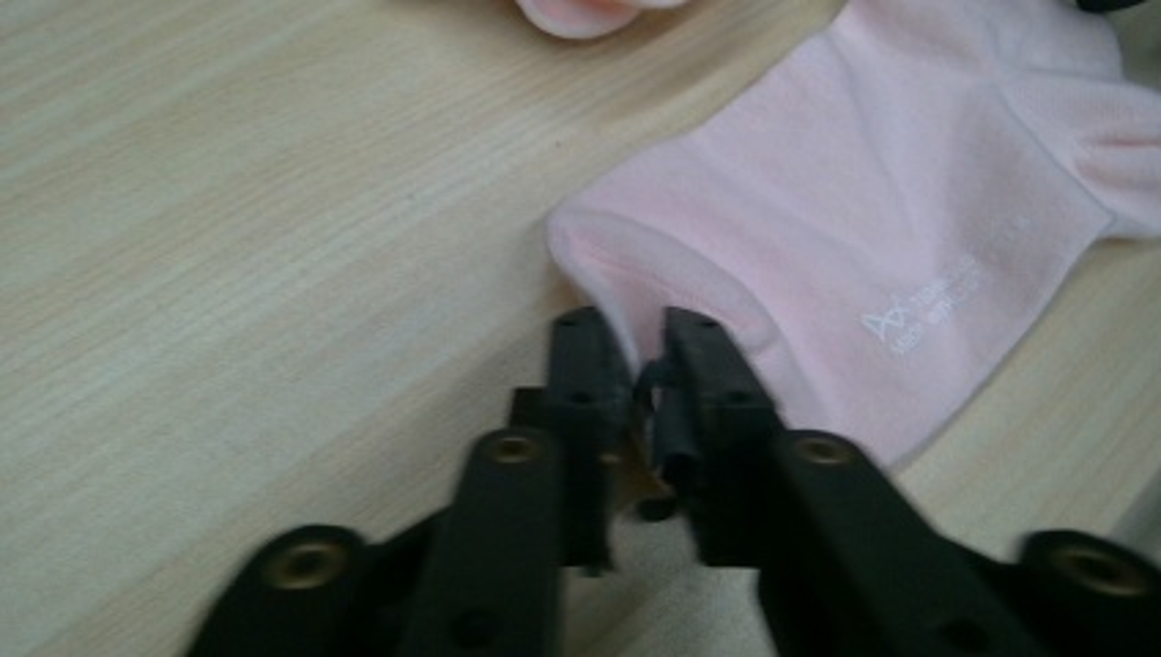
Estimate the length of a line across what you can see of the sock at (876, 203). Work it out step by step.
Real span ≈ 7.8 cm
Opposite edges: (776, 68), (996, 365)
Span in pixels = sqrt((996 - 776)^2 + (365 - 68)^2) = 370 px
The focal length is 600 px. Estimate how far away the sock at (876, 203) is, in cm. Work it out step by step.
Distance from the camera = focal length * real span / span in pixels = 600 * 7.8 / 370 = 12.6 cm
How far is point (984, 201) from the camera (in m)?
0.126
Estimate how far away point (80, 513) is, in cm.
10.0
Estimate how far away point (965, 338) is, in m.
0.112
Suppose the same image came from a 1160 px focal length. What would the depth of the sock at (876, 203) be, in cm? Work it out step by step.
Distance from the camera = focal length * real span / span in pixels = 1160 * 7.8 / 370 = 24.5 cm
